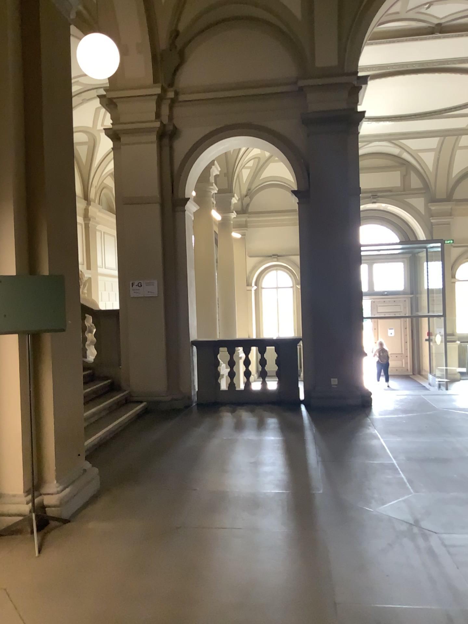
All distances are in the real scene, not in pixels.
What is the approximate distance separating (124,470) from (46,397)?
136 centimetres

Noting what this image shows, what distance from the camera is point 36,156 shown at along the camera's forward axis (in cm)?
388

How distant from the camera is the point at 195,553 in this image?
3.22 m

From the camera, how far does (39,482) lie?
3.81 m

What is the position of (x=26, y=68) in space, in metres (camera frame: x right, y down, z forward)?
(-1.52, -1.75, 3.83)

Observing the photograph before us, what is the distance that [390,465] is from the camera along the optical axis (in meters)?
4.68

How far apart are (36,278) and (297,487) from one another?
2.62 m

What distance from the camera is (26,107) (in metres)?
3.83

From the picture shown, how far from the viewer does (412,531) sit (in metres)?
3.43

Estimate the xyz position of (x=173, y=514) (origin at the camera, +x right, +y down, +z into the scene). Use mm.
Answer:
(-440, 1537, 3807)

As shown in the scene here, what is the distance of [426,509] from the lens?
3.76m

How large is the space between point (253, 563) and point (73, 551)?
115 cm

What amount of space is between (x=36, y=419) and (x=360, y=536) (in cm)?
239

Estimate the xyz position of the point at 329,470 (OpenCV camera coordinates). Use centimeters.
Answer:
(86, 147, 462)

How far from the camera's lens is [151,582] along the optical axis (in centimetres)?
290

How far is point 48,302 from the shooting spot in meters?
3.63
